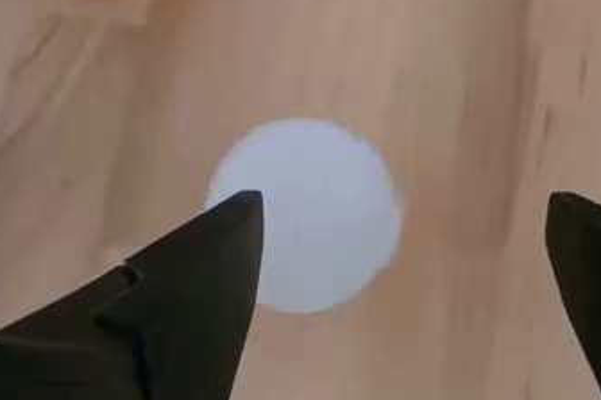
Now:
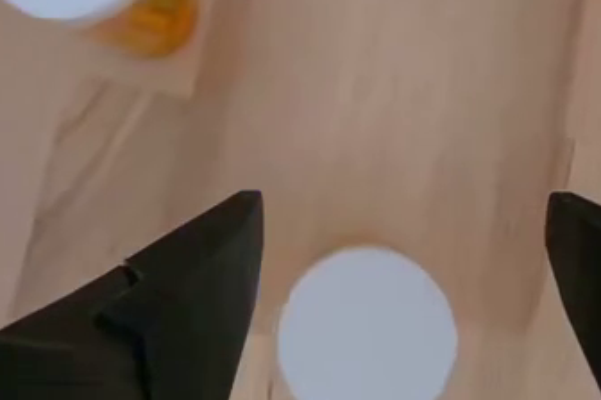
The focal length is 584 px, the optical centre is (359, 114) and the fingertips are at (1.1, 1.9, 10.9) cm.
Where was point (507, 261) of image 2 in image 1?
[476, 174]
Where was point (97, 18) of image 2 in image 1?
out of view
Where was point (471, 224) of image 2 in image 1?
[436, 137]
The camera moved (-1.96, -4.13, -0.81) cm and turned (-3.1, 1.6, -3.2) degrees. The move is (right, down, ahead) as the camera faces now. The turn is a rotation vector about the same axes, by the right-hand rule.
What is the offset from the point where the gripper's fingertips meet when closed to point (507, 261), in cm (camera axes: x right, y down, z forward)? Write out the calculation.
In image 1: (476, 174)
Lens distortion: small
Without the rotation = (476, 174) rotated by (3.1, -1.6, 3.2) degrees = (456, 148)
Shift in y = 148 - 261 = -113 px
Pixels from centre = 148 - 114 = 34 px
Depth = (focal length * move down - pixels from centre * move ahead) / shift = (584 * (-4.13) - 34 * (-0.81)) / (-113) = (-2411.92 - (-27.54)) / (-113) = -2384.38 / (-113) = 21.1 cm
Right of the camera = (x - centre x) * depth / focal length = (507 - 359) * 21.1 / 584 = 5.3 cm
Down from the camera = (y - centre y) * depth / focal length = (261 - 114) * 21.1 / 584 = 5.3 cm
Offset = (right, down, depth) - fingertips = (5.3, 5.3, 21.1) - (1.1, 1.9, 10.9) = (4.2, 3.4, 10.2) cm
Between the fingers? no
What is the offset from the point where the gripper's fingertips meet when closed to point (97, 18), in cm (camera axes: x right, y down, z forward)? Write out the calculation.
In image 1: out of view, so can't triangulate
Estimated depth ≈ 15.6 cm
Right of the camera = (x - centre x) * depth / focal length = (97 - 359) * 15.6 / 584 = -7.0 cm
Down from the camera = (y - centre y) * depth / focal length = (18 - 114) * 15.6 / 584 = -2.6 cm
Offset = (right, down, depth) - fingertips = (-7.0, -2.6, 15.6) - (1.1, 1.9, 10.9) = (-8.1, -4.5, 4.7) cm
Between the fingers? no
